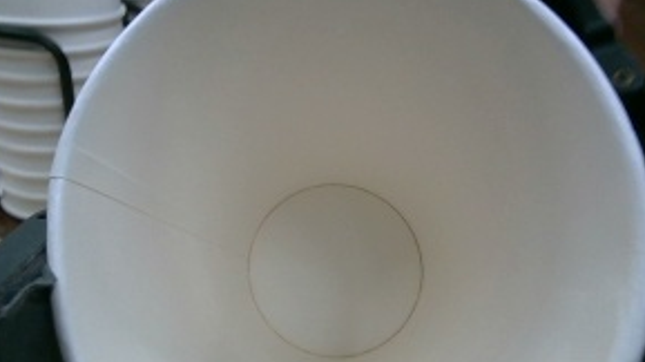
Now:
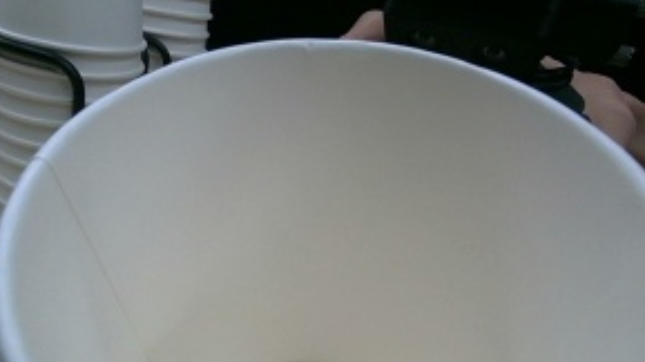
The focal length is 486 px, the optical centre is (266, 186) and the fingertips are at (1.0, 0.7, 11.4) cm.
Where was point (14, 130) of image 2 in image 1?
[7, 117]
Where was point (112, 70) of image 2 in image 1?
[95, 40]
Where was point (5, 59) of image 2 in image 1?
out of view
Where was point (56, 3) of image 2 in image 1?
out of view
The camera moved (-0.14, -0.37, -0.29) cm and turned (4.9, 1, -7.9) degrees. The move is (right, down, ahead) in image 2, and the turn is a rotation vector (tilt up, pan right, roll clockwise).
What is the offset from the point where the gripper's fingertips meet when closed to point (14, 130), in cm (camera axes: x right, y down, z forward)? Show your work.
Same point in image 1: (7, 117)
Lens distortion: small
Without the rotation = (7, 117) rotated by (-4.9, -1, 7.9) degrees = (8, 123)
Disparity in y = 123 − 130 = -7 px, too small to triangulate
Depth by eye ≈ 26.7 cm
Right of the camera = (x − centre x) × depth / focal length = (14 − 266) × 26.7 / 486 = -13.8 cm
Down from the camera = (y − centre y) × depth / focal length = (130 − 186) × 26.7 / 486 = -3.1 cm
From the fingertips = (right, down, depth) − fingertips = (-13.8, -3.1, 26.7) − (1.0, 0.7, 11.4) = (-14.8, -3.8, 15.3) cm
Is that point where the fingertips would close? no
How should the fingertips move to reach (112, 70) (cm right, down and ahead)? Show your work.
Same point in image 1: (95, 40)
Lens distortion: small
Without the rotation = (95, 40) rotated by (-4.9, -1, 7.9) degrees = (108, 61)
Disparity in y = 61 − 70 = -9 px, too small to triangulate
Depth by eye ≈ 26.6 cm
Right of the camera = (x − centre x) × depth / focal length = (112 − 266) × 26.6 / 486 = -8.4 cm
Down from the camera = (y − centre y) × depth / focal length = (70 − 186) × 26.6 / 486 = -6.3 cm
From the fingertips = (right, down, depth) − fingertips = (-8.4, -6.3, 26.6) − (1.0, 0.7, 11.4) = (-9.4, -7.0, 15.2) cm
Is that point where the fingertips would close? no
